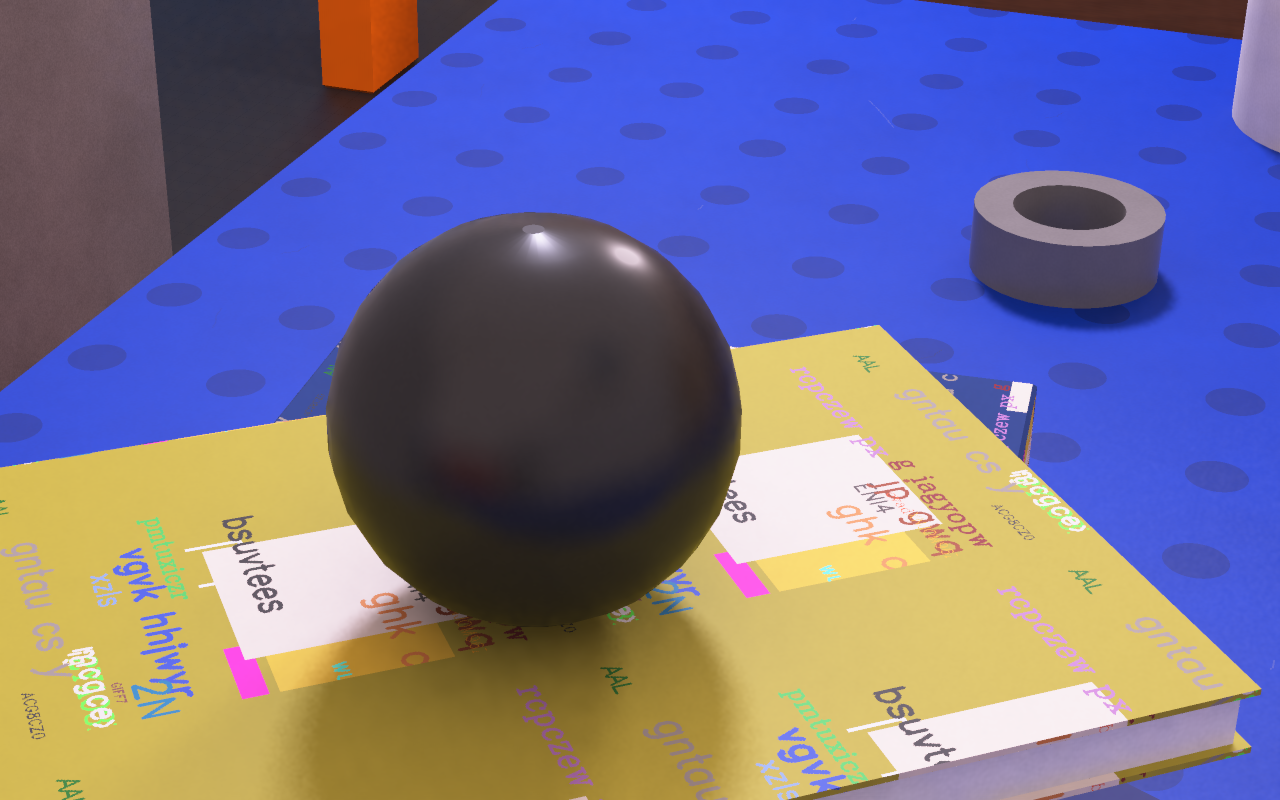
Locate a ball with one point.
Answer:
[534, 419]

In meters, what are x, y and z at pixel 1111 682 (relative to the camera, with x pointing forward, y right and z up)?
(0.310, 0.064, -0.038)

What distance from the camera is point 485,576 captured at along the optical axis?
0.29 m

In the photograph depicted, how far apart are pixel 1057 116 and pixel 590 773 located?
0.52 metres

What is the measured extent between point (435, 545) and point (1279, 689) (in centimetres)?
24.8

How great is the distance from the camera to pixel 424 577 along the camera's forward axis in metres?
0.30

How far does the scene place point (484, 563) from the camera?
0.962ft

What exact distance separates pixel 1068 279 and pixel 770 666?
0.34 meters

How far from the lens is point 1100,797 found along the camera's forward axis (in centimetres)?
41.2

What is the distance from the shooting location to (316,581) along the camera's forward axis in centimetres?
32.9

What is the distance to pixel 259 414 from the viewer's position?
1.893 ft

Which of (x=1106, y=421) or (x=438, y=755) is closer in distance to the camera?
(x=438, y=755)

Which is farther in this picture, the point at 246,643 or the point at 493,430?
the point at 246,643

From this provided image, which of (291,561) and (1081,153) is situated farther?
(1081,153)

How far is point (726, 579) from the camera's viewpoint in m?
0.33

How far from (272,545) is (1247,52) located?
503mm

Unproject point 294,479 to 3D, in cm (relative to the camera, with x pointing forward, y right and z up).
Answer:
(35.5, -5.4, -1.2)

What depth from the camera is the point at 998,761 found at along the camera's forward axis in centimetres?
30.0
